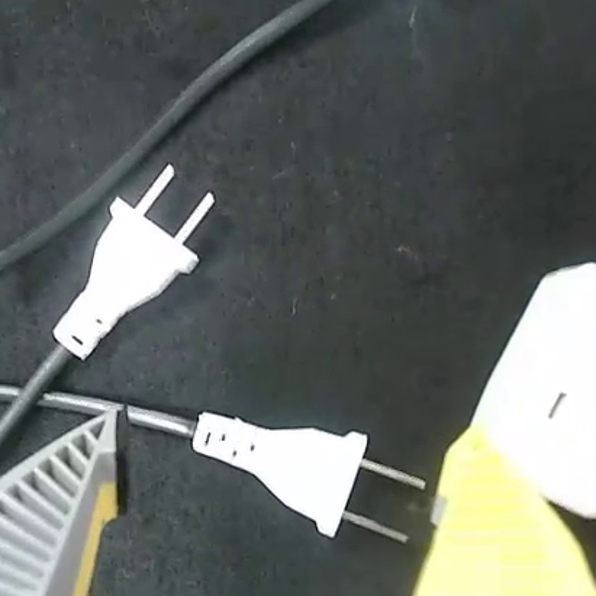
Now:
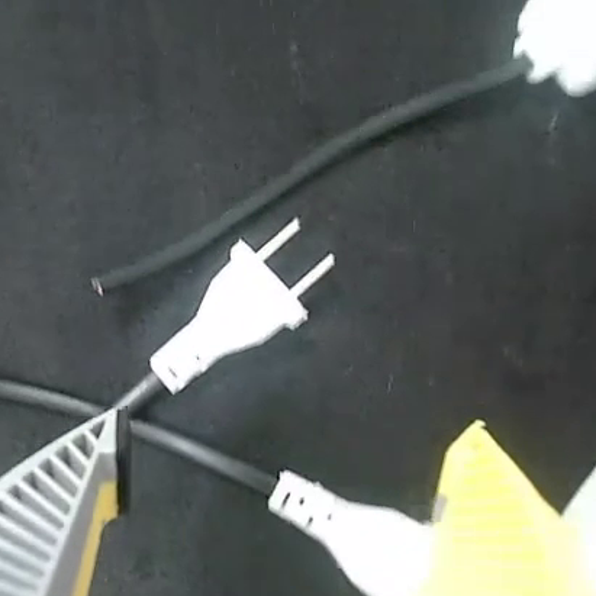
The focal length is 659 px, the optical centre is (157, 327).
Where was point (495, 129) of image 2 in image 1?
[353, 36]
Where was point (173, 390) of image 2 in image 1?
[82, 357]
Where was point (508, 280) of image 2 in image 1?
[391, 182]
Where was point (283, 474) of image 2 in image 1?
[202, 416]
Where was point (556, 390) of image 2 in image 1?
[456, 280]
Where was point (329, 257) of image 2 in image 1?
[208, 197]
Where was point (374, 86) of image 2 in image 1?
[229, 18]
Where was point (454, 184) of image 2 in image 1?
[323, 99]
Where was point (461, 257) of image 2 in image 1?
[342, 169]
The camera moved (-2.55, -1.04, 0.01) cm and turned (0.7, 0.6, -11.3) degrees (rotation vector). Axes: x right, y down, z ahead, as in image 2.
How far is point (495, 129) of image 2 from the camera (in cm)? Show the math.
Match in image 1: (353, 36)
Lens distortion: small
Without the rotation = (353, 36) rotated by (-0.7, -0.6, 11.3) degrees = (397, 89)
Disparity in x = 397 - 495 = -98 px
Pixels from centre = 397 - 157 = 240 px
Depth = (focal length * move right - pixels from centre * move ahead) / disparity = (659 * (-2.55) - 240 * 0.01) / (-98) = (-1680.45 - 2.4) / (-98) = -1682.85 / (-98) = 17.2 cm
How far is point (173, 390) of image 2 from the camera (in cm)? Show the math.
Match in image 1: (82, 357)
Lens distortion: small
Without the rotation = (82, 357) rotated by (-0.7, -0.6, 11.3) degrees = (70, 349)
Disparity in x = 70 - 173 = -103 px
Pixels from centre = 70 - 157 = -87 px
Depth = (focal length * move right - pixels from centre * move ahead) / disparity = (659 * (-2.55) - (-87) * 0.01) / (-103) = (-1680.45 - (-0.87)) / (-103) = -1679.58 / (-103) = 16.3 cm
